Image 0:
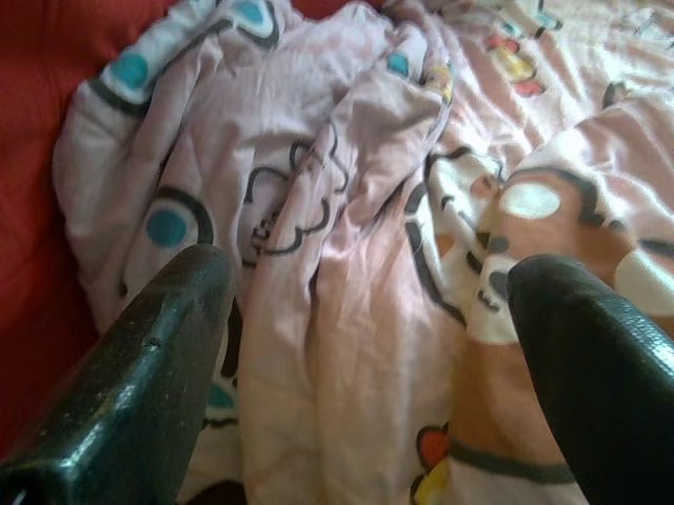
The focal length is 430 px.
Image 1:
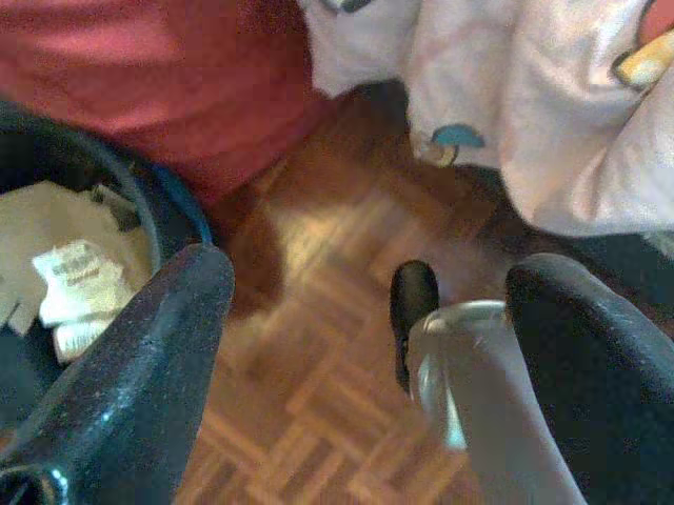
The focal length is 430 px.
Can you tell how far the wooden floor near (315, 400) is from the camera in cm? The wooden floor near (315, 400) has a depth from the camera of 64.3cm.
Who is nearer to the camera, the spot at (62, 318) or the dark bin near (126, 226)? In this photo, of the spot at (62, 318) and the dark bin near (126, 226), the one closer to the camera is the dark bin near (126, 226).
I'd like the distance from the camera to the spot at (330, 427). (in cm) The camera sees the spot at (330, 427) at a depth of 64.1cm.
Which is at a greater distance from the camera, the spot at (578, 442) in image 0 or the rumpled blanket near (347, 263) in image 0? Comparing how far the spot at (578, 442) in image 0 and the rumpled blanket near (347, 263) in image 0 are from the camera, the farther is the rumpled blanket near (347, 263) in image 0.
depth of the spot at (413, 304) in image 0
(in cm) Measured from the camera, the spot at (413, 304) in image 0 is 26.6cm away.
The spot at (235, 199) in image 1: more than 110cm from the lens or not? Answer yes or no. No.
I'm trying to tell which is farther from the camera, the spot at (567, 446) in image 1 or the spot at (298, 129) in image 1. Measured from the camera, the farther of the spot at (567, 446) in image 1 and the spot at (298, 129) in image 1 is the spot at (298, 129) in image 1.
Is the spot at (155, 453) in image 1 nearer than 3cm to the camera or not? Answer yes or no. No.
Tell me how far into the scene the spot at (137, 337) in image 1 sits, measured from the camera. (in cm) Relative to the camera, the spot at (137, 337) in image 1 sits at a depth of 6.3cm.
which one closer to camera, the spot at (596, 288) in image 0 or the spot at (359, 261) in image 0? Checking the spot at (596, 288) in image 0 against the spot at (359, 261) in image 0, the one with less depth is the spot at (596, 288) in image 0.
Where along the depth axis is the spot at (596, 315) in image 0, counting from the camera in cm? The spot at (596, 315) in image 0 appears at a camera distance of 7.0cm.
